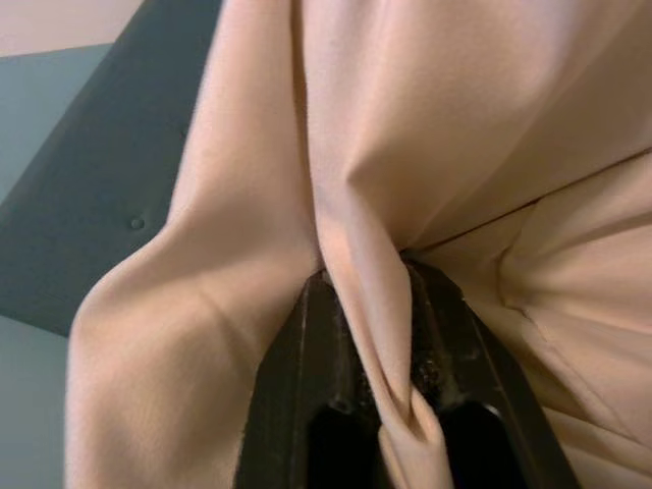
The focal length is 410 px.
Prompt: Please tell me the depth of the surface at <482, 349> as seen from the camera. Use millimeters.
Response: 61 millimeters

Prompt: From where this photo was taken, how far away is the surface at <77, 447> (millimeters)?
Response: 66 millimeters

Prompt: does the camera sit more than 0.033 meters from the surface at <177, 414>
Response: yes

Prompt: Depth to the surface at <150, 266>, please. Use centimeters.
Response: 7.8 centimeters

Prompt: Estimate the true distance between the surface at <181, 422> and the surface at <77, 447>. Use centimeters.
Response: 1.6 centimeters

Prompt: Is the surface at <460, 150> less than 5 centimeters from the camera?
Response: no

